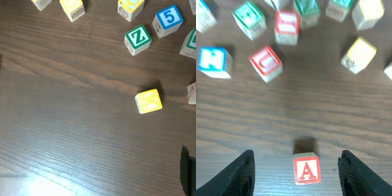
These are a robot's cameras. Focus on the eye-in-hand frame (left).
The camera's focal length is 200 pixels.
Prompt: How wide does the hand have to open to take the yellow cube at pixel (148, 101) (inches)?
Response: Around 1.3 inches, I'd say.

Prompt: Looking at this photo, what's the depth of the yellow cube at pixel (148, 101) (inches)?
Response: About 11.3 inches from the camera.

